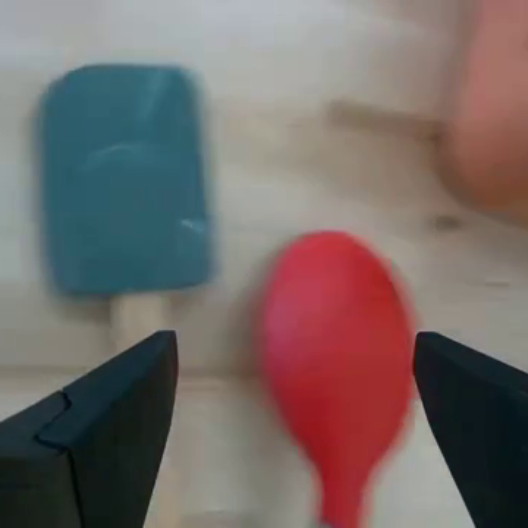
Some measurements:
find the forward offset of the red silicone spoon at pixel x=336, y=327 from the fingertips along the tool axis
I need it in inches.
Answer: 2.4
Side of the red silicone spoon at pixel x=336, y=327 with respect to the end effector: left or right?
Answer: right
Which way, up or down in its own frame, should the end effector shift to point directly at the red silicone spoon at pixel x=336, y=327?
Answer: down
